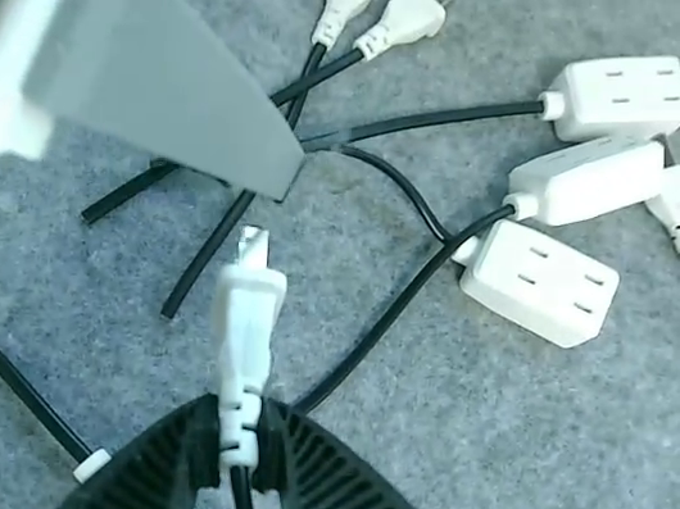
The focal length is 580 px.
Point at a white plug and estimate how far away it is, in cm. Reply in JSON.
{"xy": [586, 180], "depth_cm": 22.6}
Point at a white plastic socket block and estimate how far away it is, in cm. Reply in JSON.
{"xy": [607, 96], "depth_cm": 24.4}
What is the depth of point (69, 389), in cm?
21.6
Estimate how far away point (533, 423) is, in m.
0.23
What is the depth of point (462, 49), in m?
0.27
